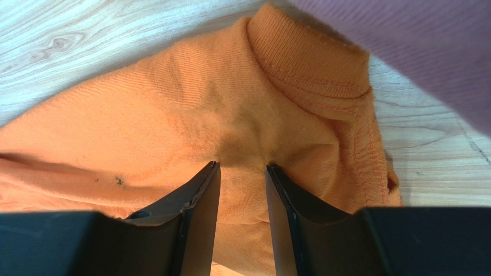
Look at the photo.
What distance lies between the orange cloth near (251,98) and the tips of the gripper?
5.0 cm
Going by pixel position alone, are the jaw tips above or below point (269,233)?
above
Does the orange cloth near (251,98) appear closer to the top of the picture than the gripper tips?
yes
